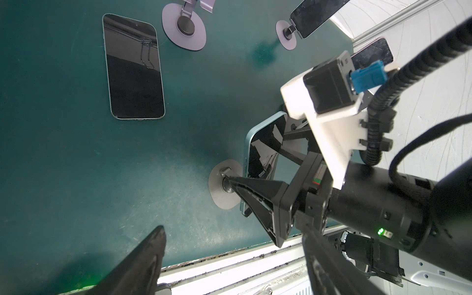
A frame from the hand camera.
### Toward the light-blue phone at <261, 156>: must the dark phone at <130, 36> shift left or right in the frame?
Right.

### Should the gripper move up or down in the image if it needs to get closer to the dark phone at <130, 36>?
Up.

### In image coordinates, must the dark phone at <130, 36> move up or down to reach the light-blue phone at <261, 156>?
Down.

